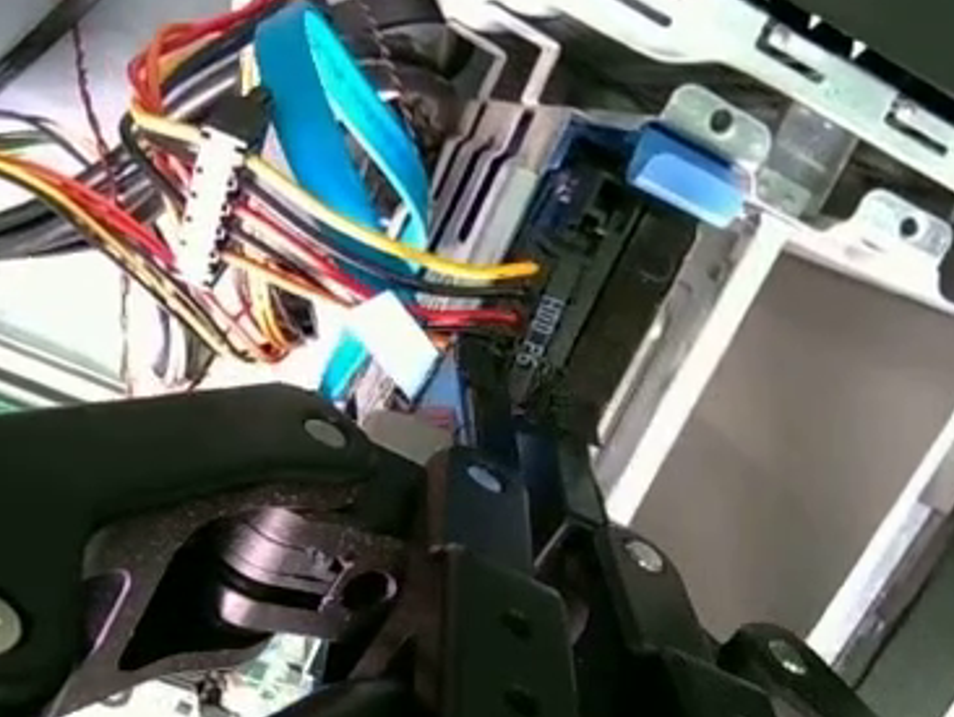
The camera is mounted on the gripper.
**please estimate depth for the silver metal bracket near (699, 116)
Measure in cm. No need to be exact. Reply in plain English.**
The silver metal bracket near (699, 116) sits about 15 cm away.

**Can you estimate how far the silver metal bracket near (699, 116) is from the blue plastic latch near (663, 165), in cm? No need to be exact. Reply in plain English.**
roughly 1 cm

